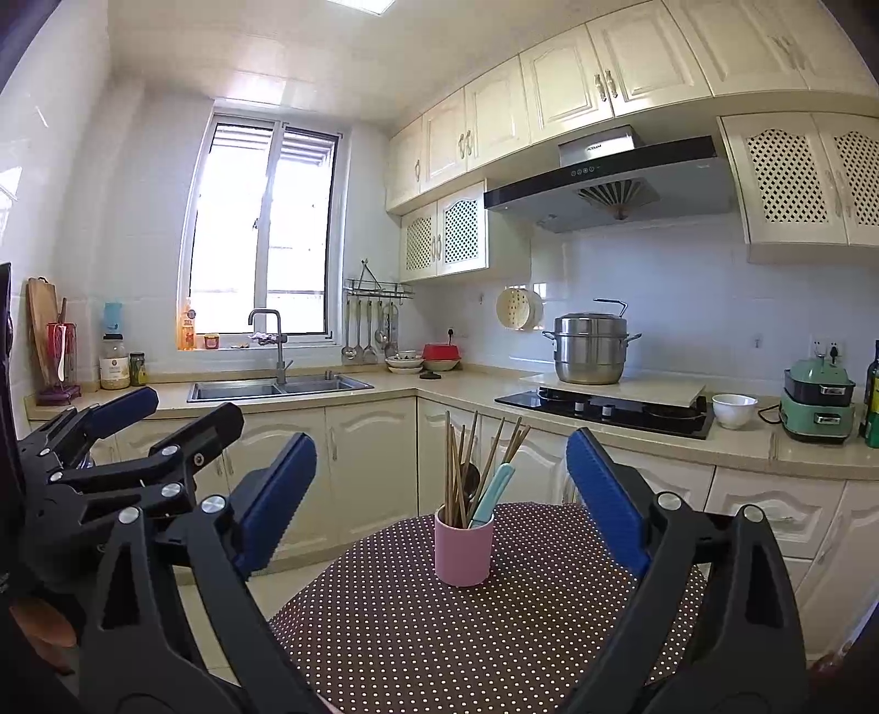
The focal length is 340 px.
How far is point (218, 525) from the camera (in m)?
0.064
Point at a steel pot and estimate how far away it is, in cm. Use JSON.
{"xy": [590, 340], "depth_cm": 102.5}
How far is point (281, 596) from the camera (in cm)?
89.4
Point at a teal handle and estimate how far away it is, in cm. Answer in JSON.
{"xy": [505, 472], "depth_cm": 41.1}
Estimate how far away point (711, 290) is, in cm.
93.6
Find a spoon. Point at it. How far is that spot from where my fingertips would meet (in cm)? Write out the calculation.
Where the fingertips would meet: at (444, 433), depth ≈ 12.9 cm
Spoon: at (349, 353), depth ≈ 179.7 cm
Ahead = object depth - fingertip depth = 179.7 - 12.9 = 166.8 cm
Right of the fingertips ≈ -49.8 cm
Down from the fingertips ≈ 3.7 cm
Distance = sqrt(ahead^2 + right^2 + down^2) = sqrt(166.8^2 + (-49.8)^2 + 3.7^2) = 174.1 cm
